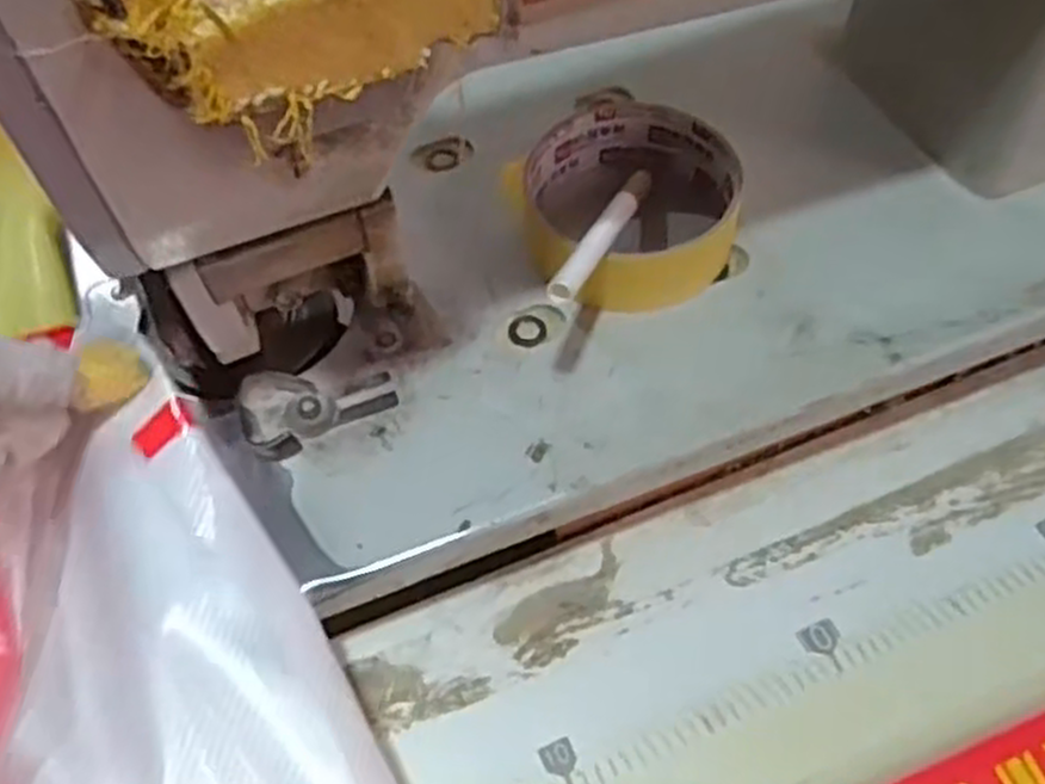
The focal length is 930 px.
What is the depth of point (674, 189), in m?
0.343
